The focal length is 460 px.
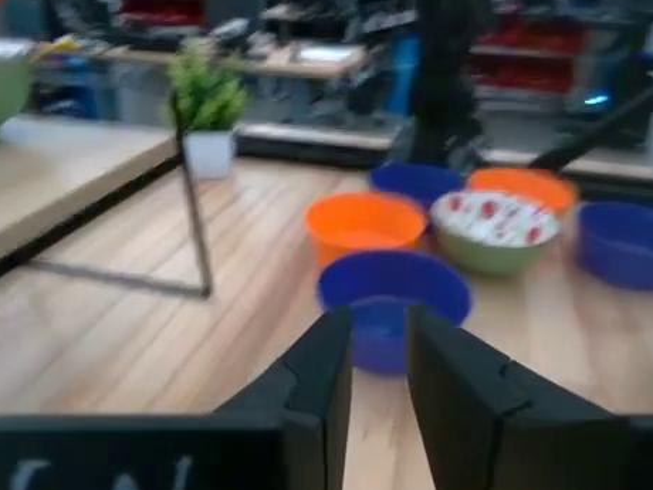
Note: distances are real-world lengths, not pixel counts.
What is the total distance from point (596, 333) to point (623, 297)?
7.4 centimetres

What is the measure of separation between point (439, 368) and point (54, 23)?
2.932 meters

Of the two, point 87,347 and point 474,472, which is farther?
point 87,347

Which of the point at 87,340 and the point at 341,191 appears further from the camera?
the point at 341,191

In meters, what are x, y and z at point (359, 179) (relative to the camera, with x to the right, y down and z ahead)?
(0.049, -0.094, 0.665)

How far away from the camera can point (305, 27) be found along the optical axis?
321.8 centimetres

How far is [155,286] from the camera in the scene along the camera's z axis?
0.433m

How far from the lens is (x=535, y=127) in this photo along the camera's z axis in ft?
10.589

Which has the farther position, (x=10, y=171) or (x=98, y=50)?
(x=98, y=50)

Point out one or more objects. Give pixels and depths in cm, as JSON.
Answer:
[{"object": "blue bowl", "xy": [388, 294], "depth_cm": 40.8}]

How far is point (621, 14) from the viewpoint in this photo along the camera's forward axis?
283.2 centimetres

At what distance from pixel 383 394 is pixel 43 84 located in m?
3.261

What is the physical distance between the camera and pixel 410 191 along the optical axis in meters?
0.576

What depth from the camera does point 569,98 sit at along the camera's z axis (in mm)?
3198

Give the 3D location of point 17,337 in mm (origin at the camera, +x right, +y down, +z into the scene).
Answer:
(-246, 74, 370)

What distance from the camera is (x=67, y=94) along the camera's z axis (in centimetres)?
312.5

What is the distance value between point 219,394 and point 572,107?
3.571 m

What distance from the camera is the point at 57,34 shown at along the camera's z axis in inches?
94.25
